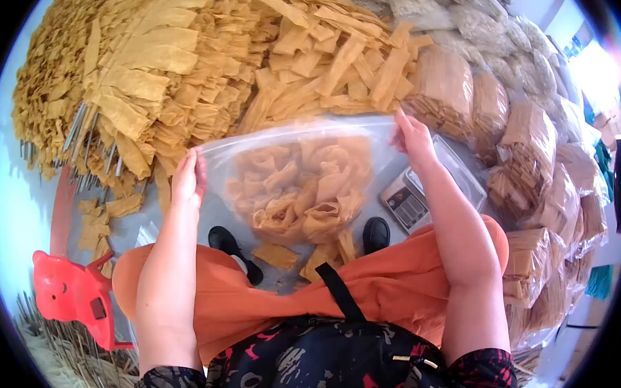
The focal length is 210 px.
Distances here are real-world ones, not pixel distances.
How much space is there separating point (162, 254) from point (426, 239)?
18.17 inches

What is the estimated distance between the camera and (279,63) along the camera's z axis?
2.513ft

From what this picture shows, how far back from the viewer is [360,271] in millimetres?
398

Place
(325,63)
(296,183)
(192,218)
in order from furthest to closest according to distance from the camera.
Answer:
(325,63)
(296,183)
(192,218)

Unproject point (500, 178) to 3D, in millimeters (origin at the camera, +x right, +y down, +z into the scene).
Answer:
(827, -56, 644)

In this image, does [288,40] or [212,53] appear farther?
[288,40]

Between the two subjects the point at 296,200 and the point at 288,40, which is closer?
the point at 296,200

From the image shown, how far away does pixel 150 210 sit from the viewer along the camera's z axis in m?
0.73

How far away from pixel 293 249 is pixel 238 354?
0.56 meters

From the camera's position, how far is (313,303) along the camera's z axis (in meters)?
0.34

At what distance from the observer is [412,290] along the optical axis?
0.31 m

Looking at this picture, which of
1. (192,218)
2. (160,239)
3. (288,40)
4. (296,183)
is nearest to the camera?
(160,239)

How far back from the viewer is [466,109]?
2.079ft

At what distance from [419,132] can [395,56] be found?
0.66 meters

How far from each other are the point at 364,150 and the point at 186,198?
33.1 centimetres

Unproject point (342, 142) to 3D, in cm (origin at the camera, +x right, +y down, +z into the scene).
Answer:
(6.3, -10.0, 40.3)

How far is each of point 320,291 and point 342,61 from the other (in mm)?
823

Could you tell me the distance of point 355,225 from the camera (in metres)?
0.75

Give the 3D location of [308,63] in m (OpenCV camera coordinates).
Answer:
(-0.008, -0.547, 0.771)

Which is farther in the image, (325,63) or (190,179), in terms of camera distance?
(325,63)

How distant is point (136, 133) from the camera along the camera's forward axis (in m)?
0.44

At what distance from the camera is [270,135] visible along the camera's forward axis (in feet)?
1.29

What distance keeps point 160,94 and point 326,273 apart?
25.66 inches
